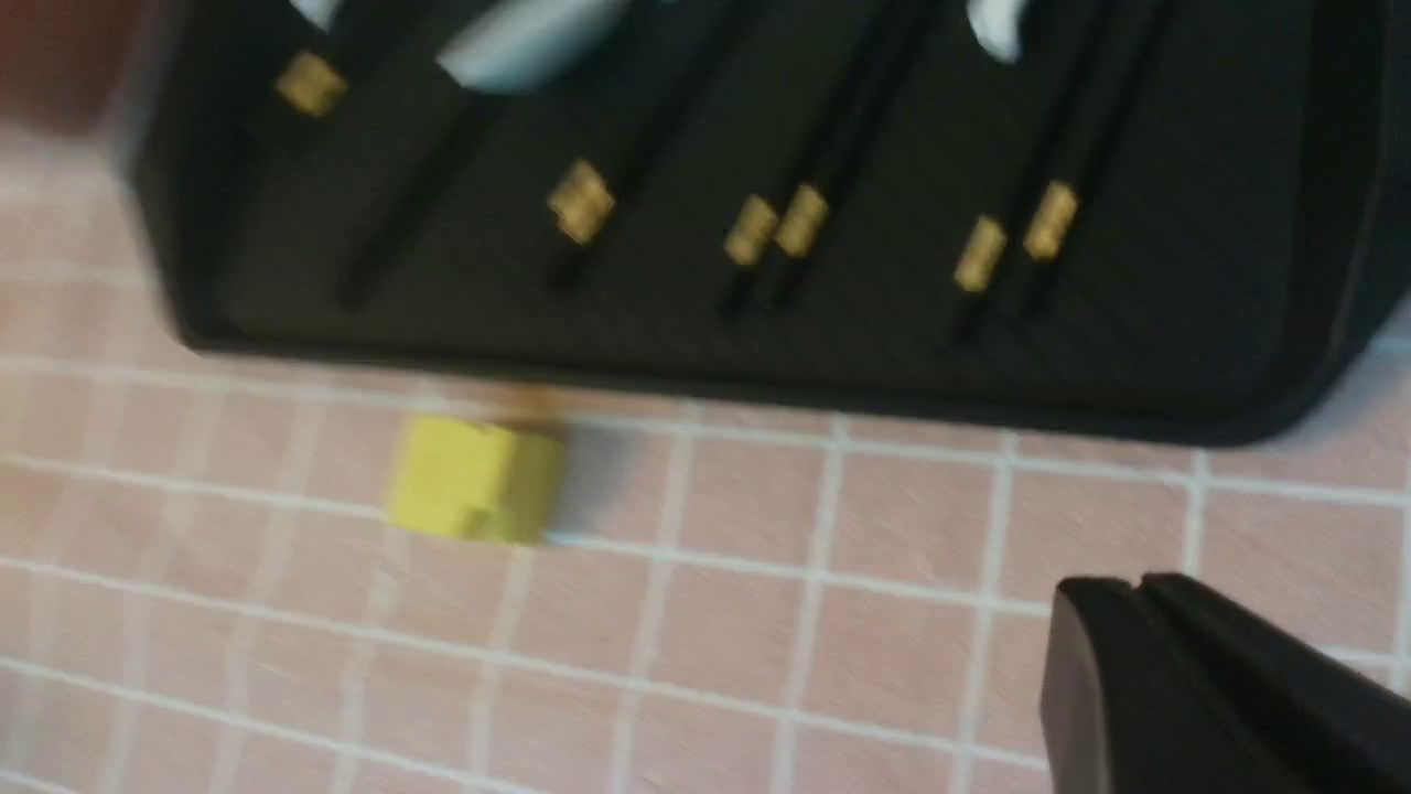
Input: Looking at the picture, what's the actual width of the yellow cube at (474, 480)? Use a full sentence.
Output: To grasp the yellow cube at (474, 480), the gripper must open about 37 millimeters.
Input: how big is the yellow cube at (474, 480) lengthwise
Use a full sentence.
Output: The true length of the yellow cube at (474, 480), not its pixel size, is 54 millimeters.
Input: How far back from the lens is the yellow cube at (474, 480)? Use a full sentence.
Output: Relative to the camera, the yellow cube at (474, 480) sits at a depth of 305 millimeters.
